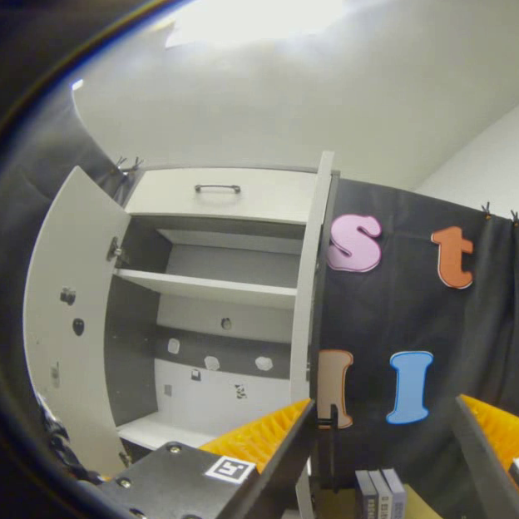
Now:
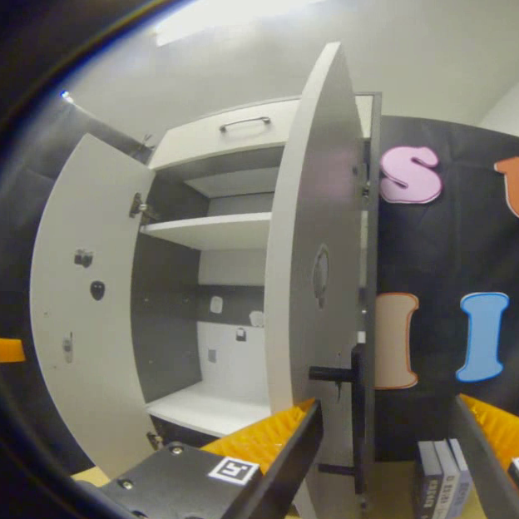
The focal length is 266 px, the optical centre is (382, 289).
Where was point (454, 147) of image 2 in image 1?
[397, 217]
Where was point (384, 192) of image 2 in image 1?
[330, 259]
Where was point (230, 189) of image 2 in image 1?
[194, 239]
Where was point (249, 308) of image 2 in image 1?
[204, 353]
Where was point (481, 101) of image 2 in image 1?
[435, 157]
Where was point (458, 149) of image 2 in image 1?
[401, 219]
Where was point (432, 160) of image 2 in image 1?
[375, 229]
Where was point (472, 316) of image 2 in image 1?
[399, 371]
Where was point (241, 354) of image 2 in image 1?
[196, 391]
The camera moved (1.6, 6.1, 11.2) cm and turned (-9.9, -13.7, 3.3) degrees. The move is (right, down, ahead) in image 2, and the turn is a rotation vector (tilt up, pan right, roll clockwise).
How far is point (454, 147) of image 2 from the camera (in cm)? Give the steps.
Same point in image 1: (397, 217)
Lens distortion: too large to triangulate
Estimated depth ~ 75.2 cm
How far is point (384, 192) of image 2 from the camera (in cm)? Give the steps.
Same point in image 1: (330, 259)
Lens distortion: too large to triangulate
Estimated depth ~ 69.9 cm
